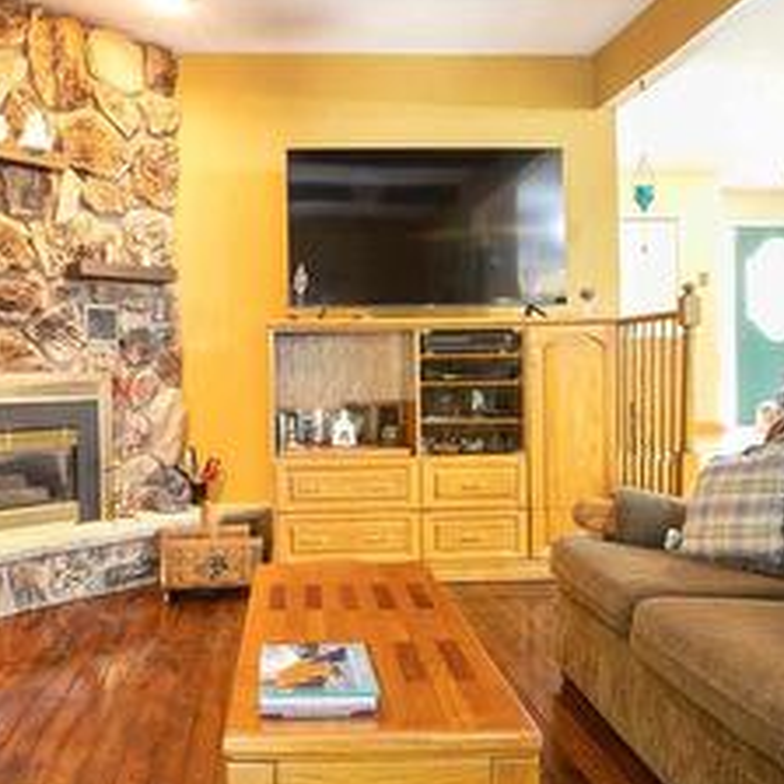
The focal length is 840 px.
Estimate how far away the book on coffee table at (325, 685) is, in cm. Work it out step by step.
Opposite edges: (257, 681), (378, 681)
True span ~ 22.9 cm
Apparent span = 378 - 257 = 121 px
Depth = focal length * true span / apparent span = 840 * 22.9 / 121 = 159.0 cm
